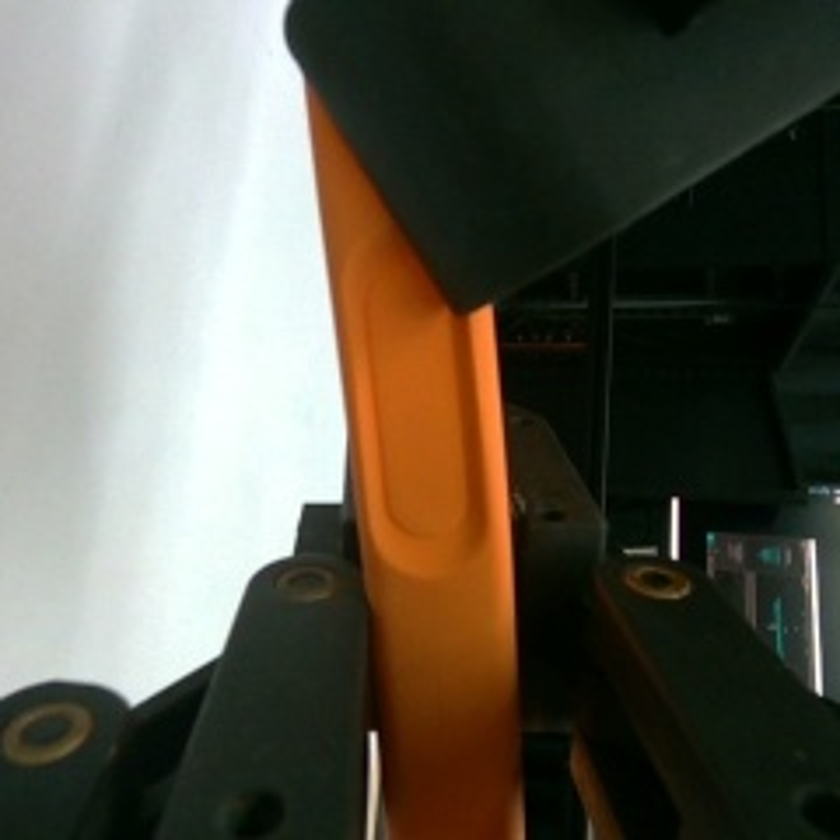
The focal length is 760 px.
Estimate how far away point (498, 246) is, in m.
0.06
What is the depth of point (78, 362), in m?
0.20
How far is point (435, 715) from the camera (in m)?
0.07
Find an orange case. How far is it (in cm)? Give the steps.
Position in the image: (421, 386)
Edge pixels: (356, 472), (502, 456)
Apparent size = √((502 − 356)² + (472 − 456)²) = 147 px
True size ≈ 1.3 cm
Distance = focal length × true size ÷ apparent size = 760 × 1.3 ÷ 147 = 6.7 cm
